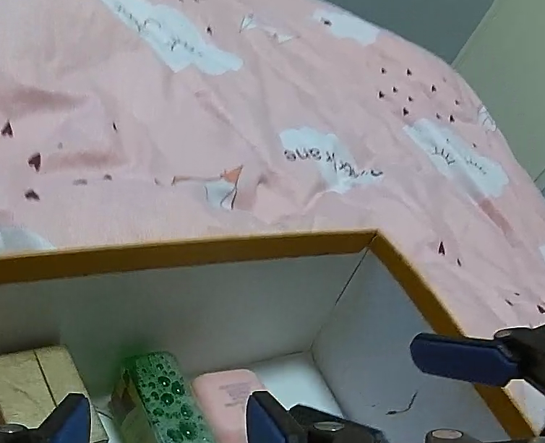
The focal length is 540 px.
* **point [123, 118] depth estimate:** 464 millimetres.
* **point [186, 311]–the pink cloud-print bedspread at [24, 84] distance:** 269 millimetres.
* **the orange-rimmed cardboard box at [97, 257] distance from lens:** 226 millimetres.
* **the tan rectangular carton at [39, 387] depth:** 218 millimetres.
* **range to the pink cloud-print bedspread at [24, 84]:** 415 millimetres.
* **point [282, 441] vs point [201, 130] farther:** Point [201, 130].
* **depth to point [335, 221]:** 538 millimetres.
